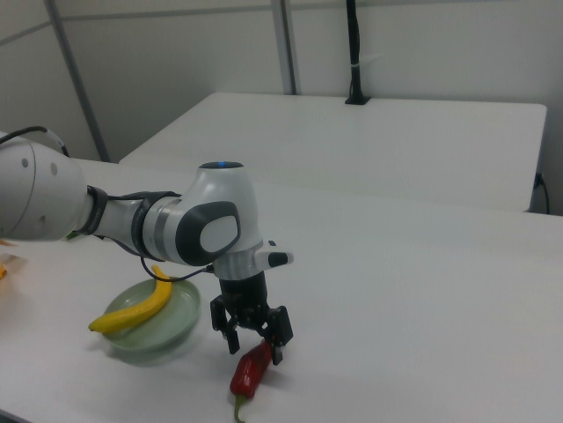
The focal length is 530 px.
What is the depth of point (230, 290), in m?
0.84
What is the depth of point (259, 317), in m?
0.87
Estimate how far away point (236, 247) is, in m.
0.81
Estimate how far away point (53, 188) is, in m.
0.55
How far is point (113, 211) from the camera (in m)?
0.76
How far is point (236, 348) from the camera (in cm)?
94.2
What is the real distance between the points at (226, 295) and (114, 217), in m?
0.22
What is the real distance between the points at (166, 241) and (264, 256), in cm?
16.9
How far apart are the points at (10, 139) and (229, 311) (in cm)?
47.2
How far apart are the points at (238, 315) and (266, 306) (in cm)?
5.1
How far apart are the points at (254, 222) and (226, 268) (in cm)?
8.2
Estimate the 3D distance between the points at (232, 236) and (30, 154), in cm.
30.4
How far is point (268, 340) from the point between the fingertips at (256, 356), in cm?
6.6
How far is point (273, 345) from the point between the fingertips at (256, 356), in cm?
6.7
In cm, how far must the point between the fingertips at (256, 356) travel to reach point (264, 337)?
6.9
